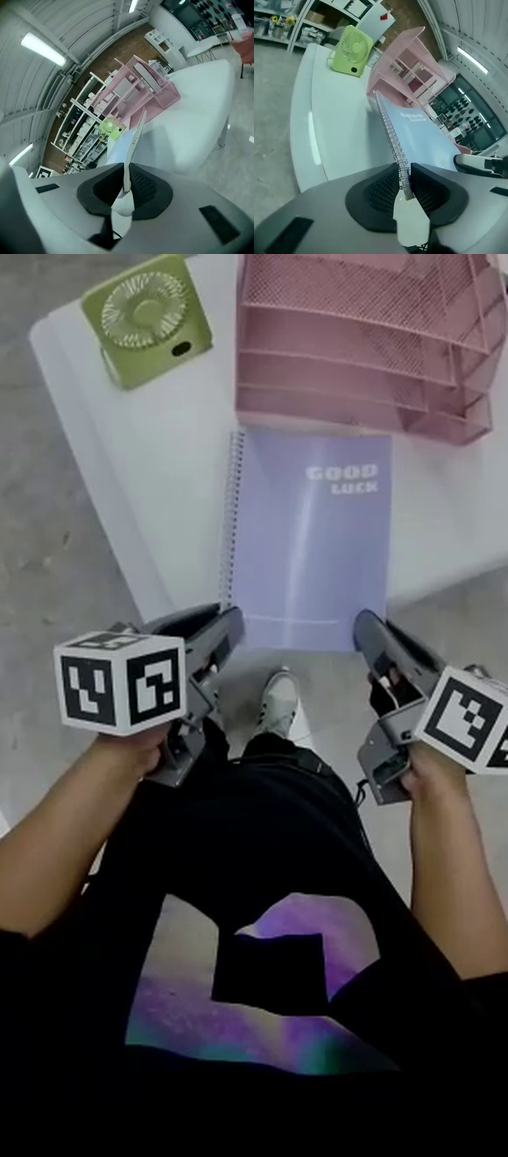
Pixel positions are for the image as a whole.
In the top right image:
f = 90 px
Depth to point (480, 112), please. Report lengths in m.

It's roughly 2.411 m from the lens.

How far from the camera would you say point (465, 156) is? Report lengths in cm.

I'd say 12.3 cm.

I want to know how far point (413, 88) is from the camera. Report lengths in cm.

About 47.9 cm.

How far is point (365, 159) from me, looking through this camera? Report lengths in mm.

The depth is 183 mm.

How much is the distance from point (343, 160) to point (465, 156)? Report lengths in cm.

Somewhere around 22.4 cm.

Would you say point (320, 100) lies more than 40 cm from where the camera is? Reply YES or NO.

NO

